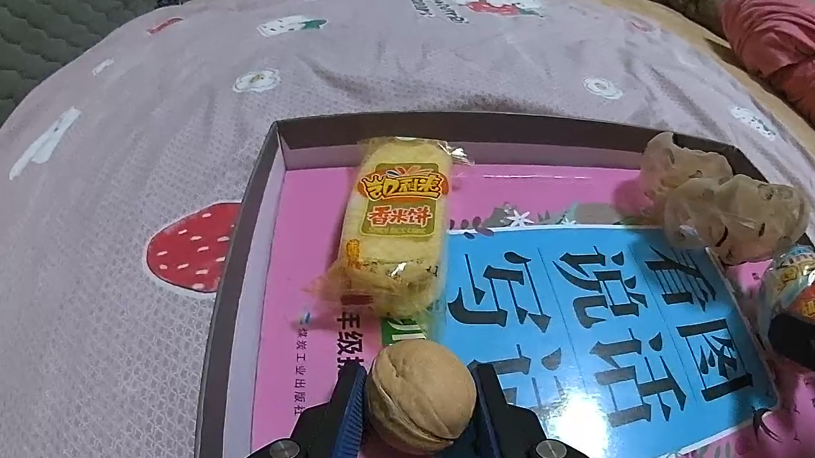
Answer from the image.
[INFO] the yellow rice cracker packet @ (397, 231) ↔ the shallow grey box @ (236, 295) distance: 6 centimeters
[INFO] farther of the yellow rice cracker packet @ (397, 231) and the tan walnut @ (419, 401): the yellow rice cracker packet
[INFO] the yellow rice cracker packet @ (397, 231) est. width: 4 centimeters
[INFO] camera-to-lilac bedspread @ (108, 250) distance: 15 centimeters
